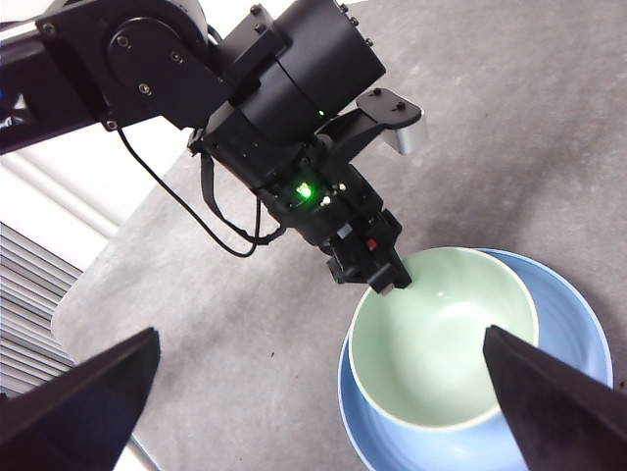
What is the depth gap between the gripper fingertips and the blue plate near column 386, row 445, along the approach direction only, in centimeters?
Around 14.9 centimeters.

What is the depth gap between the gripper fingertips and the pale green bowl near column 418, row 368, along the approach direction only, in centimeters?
Around 17.3 centimeters.

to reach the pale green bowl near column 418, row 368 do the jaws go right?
Yes.

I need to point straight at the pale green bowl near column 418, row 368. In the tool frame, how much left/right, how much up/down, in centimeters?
Right 7.4 centimeters, down 14.5 centimeters.

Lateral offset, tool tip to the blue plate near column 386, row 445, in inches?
Right 1.9 inches.

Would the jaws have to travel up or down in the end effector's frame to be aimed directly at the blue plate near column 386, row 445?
Down.

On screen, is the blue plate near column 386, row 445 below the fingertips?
Yes.

